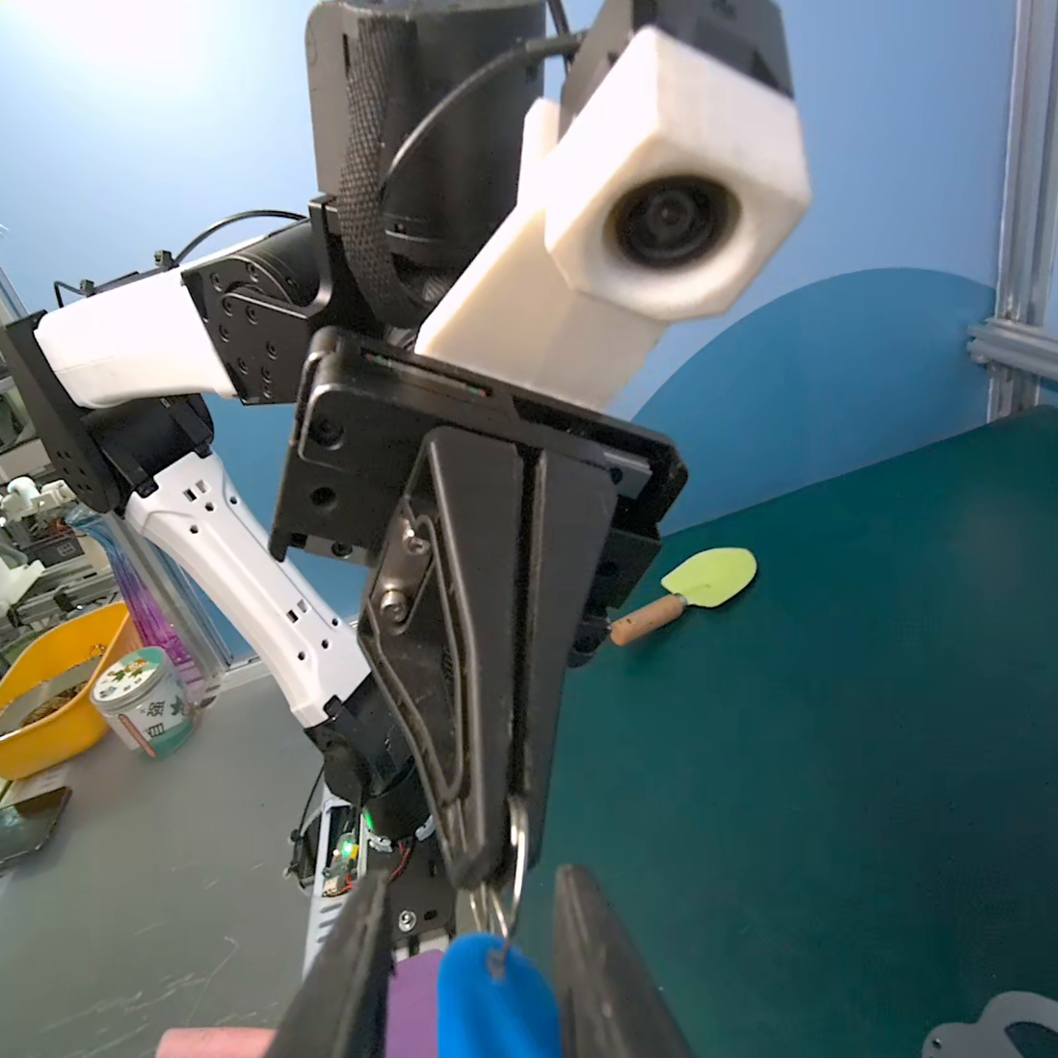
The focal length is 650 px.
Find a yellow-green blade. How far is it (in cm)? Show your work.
Location: (707, 580)
Endpoints: (682, 596), (749, 551)
Apparent span = √((749 − 682)² + (596 − 551)²) = 81 px
Actual span ≈ 8.8 cm
Distance from the camera = focal length × actual span / apparent span = 650 × 8.8 / 81 = 70.6 cm
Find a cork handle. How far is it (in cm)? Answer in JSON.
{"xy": [630, 628], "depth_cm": 61.6}
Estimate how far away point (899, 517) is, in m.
0.673
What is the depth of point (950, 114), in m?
0.657
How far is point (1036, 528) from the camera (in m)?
0.601
